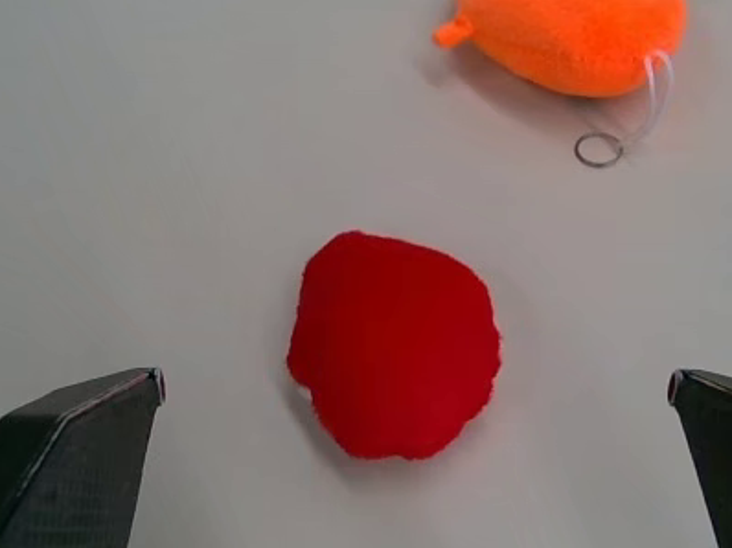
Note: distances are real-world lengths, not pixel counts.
Q: distance between point (57, 427) and point (583, 87)? No need to be exact. Reply in plain English.
It's about 245 mm.
Which is farther away in this picture, point (537, 105) or point (462, 335)? Reply in plain English.
Point (537, 105), I'd say.
Find the depth of point (723, 504). No need to be exact. Reply in plain English.
The depth is 87 mm.
If you measured from the camera, would point (57, 427) or point (420, 379) be closer? Reply in plain English.
Point (57, 427) is in front.
What is the distance between the camera and point (466, 381)? No need to be exact. Reply in plain English.
The depth is 201 mm.
